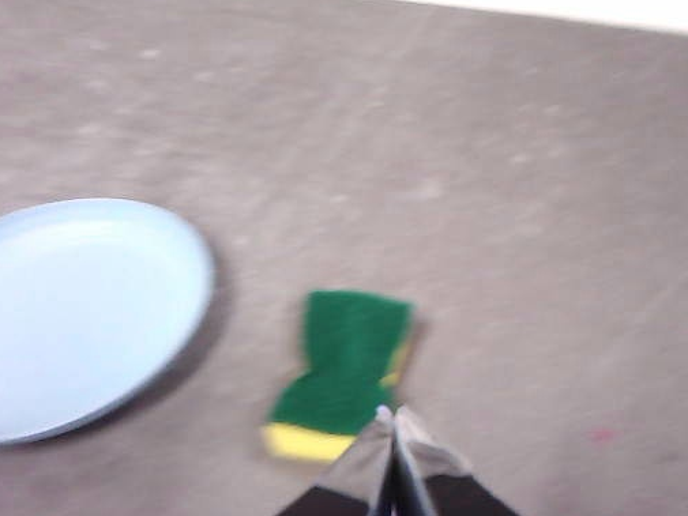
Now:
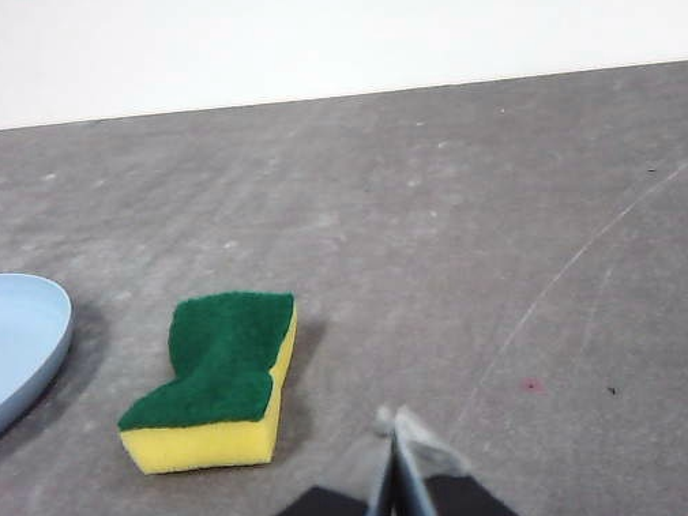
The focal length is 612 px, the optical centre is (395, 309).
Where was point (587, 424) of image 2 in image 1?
[650, 483]
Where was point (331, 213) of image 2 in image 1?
[438, 180]
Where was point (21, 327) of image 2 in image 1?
[155, 260]
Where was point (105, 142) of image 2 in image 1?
[201, 14]
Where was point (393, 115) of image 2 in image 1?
[503, 51]
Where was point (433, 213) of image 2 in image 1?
[537, 205]
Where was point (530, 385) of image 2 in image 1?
[607, 433]
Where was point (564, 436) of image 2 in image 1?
[629, 491]
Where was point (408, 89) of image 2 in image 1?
[521, 14]
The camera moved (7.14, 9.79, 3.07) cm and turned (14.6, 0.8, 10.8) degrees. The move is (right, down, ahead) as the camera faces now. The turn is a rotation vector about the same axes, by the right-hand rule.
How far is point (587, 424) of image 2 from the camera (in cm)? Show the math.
Match in image 1: (650, 483)
Lens distortion: small
Corrected for the turn = (650, 483) rotated by (-14.6, -0.8, -10.8) degrees = (712, 608)
Disparity in y = 608 − 424 = 184 px
Pixels from centre = 608 − 309 = 299 px
Depth = (focal length × move down − pixels from centre × move ahead) ÷ disparity = (612 × 9.79 − 299 × 3.07) ÷ 184 = (5991.48 − 917.93) ÷ 184 = 5073.55 ÷ 184 = 27.6 cm
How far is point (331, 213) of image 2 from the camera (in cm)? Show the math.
Match in image 1: (438, 180)
Lens distortion: small
Corrected for the turn = (438, 180) rotated by (-14.6, -0.8, -10.8) degrees = (419, 332)
Disparity in y = 332 − 213 = 119 px
Pixels from centre = 332 − 309 = 23 px
Depth = (focal length × move down − pixels from centre × move ahead) ÷ disparity = (612 × 9.79 − 23 × 3.07) ÷ 119 = (5991.48 − 70.61) ÷ 119 = 5920.87 ÷ 119 = 49.8 cm
